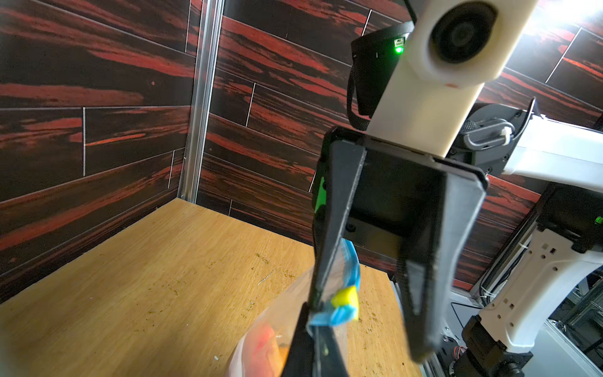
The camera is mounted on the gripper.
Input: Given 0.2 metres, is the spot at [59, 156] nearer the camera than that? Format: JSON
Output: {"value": false}
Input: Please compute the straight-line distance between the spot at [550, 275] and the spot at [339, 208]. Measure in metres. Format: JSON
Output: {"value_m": 0.430}
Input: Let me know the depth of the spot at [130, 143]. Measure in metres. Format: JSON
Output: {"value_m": 0.412}
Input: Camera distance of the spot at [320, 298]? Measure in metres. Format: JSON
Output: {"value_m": 0.089}
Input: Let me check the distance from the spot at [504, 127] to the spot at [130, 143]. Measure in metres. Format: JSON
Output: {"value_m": 0.575}
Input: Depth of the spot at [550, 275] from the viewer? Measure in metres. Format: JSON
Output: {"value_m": 0.322}
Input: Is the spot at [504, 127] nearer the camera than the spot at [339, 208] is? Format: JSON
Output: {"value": false}
